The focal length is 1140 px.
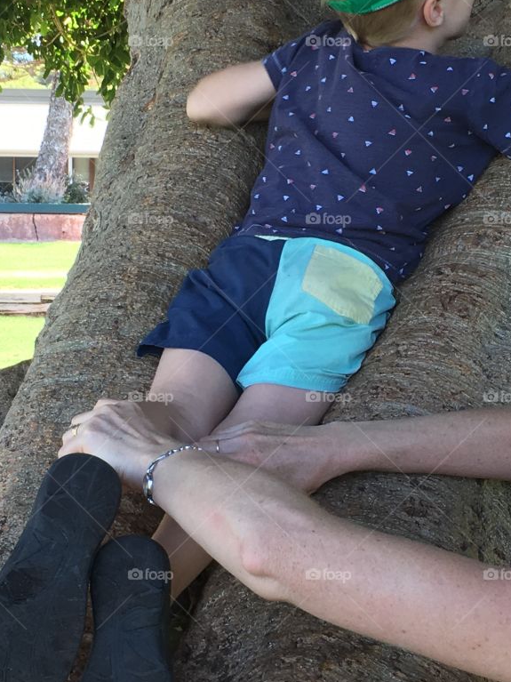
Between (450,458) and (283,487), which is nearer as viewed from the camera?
(283,487)

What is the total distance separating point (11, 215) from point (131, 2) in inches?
935

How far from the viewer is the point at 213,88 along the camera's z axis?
3.04 m

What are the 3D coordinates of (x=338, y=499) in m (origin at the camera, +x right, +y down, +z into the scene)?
(0.15, 0.30, 2.13)

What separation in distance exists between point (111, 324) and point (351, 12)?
97cm

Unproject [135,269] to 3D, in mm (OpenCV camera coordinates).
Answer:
(-295, -175, 2839)

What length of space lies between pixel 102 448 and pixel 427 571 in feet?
2.28

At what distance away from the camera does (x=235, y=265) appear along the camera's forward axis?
2.63 meters

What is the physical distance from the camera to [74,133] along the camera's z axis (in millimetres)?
32226

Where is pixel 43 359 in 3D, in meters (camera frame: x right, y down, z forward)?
(-0.50, 0.04, 2.73)

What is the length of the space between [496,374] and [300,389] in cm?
42

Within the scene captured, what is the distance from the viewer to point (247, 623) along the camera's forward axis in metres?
2.02

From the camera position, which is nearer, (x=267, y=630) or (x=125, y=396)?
(x=267, y=630)

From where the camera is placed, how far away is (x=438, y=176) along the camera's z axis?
9.06 feet

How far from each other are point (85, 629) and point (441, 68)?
154cm

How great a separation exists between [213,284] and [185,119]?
0.75 meters

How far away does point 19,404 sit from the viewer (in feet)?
8.62

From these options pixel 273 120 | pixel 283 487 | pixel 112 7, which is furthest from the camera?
pixel 112 7

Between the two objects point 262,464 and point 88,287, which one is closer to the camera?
point 262,464

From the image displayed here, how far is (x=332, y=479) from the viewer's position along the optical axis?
219cm

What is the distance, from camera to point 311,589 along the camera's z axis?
1.56 metres

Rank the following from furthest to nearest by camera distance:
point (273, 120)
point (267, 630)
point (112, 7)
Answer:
1. point (112, 7)
2. point (273, 120)
3. point (267, 630)

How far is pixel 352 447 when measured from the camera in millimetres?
2139
